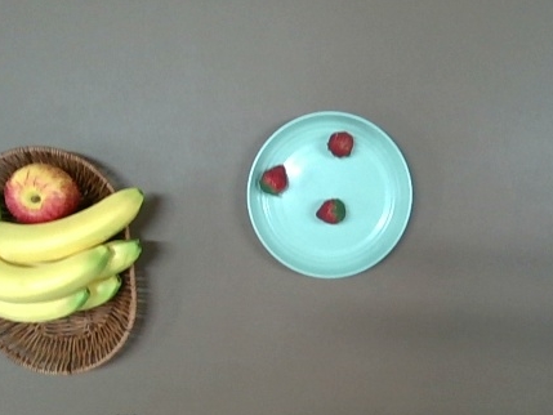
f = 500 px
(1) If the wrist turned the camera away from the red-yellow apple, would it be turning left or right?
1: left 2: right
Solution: 2: right
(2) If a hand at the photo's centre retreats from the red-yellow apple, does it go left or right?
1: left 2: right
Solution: 2: right
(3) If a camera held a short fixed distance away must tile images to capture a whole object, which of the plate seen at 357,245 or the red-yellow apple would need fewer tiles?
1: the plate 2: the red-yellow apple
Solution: 2: the red-yellow apple
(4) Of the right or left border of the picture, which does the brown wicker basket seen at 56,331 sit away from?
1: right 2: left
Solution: 1: right
